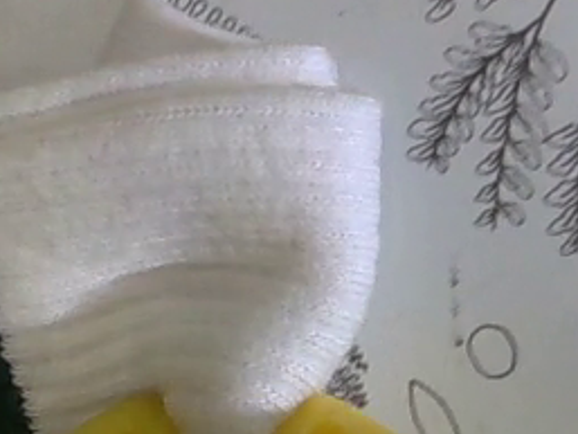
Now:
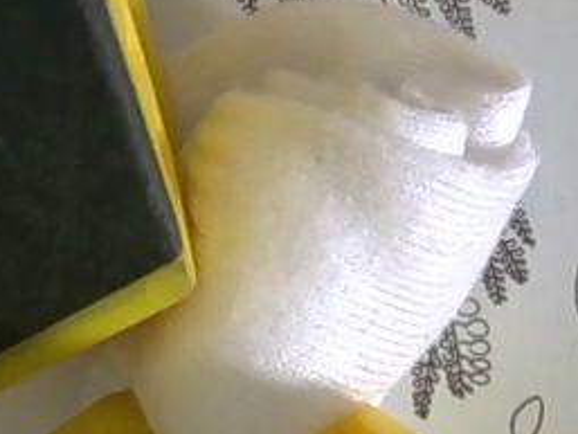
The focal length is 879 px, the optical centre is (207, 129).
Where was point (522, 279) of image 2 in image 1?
[362, 404]
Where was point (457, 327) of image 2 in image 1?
out of view
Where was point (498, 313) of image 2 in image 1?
out of view
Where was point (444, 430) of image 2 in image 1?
out of view
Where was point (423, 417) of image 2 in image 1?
out of view
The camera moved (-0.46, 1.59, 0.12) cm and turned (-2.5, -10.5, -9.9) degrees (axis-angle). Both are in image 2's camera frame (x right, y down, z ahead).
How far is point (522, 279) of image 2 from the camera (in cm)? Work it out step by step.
Match in image 1: (362, 404)
Lens distortion: small
Corrected for the turn = (362, 404) rotated by (2.5, 10.5, 9.9) degrees = (482, 411)
Parallax in y = 411 - 279 = 132 px
Pixels from centre = 411 - 129 = 282 px
Depth = (focal length * move down - pixels from centre * move ahead) / parallax = (879 * 1.59 - 282 * 0.12) / 132 = (1397.61 - 33.84) / 132 = 1363.77 / 132 = 10.3 cm
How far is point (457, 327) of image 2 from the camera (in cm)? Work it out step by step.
Match in image 1: out of view, so can't triangulate
Depth by eye: about 10.5 cm
